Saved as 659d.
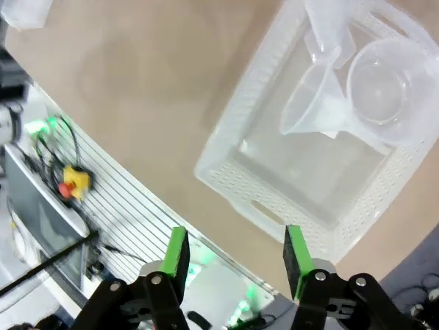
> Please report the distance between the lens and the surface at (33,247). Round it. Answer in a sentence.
The camera is 1.03 m from the surface at (33,247).
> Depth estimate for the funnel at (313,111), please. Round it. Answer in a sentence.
I'd estimate 0.33 m.
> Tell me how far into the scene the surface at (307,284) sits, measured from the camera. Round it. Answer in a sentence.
It's about 0.09 m away.
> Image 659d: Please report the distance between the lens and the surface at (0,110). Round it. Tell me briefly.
0.62 m or so.
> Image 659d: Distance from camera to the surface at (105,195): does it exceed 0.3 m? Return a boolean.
True
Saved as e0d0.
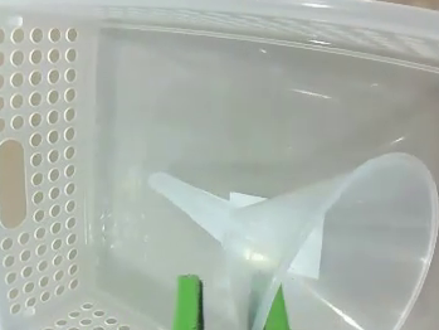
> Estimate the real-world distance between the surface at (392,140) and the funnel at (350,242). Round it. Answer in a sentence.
It's about 0.05 m.
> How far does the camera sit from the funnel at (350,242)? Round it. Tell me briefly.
0.20 m, roughly.
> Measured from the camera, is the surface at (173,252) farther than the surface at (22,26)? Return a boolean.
True
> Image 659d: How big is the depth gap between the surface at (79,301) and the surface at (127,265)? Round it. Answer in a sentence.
The surface at (79,301) is 0.14 m farther back.
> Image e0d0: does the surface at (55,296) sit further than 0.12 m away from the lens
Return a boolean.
True
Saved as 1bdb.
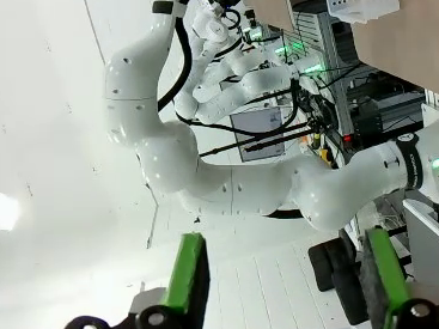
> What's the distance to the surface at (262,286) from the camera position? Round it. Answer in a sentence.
Its depth is about 3.70 m.
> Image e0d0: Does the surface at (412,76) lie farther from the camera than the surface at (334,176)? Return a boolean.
False
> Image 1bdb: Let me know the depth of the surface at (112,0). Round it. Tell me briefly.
4.16 m, roughly.
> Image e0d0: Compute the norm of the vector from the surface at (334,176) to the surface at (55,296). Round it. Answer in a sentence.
It comes to 0.20 m.
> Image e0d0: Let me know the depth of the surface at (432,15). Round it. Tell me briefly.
0.10 m, roughly.
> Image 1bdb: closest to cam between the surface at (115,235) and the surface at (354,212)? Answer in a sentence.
It's the surface at (354,212).
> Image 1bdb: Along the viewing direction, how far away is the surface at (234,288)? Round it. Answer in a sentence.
That's 3.76 m.
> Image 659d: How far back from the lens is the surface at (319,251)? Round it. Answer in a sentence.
Its depth is about 0.32 m.
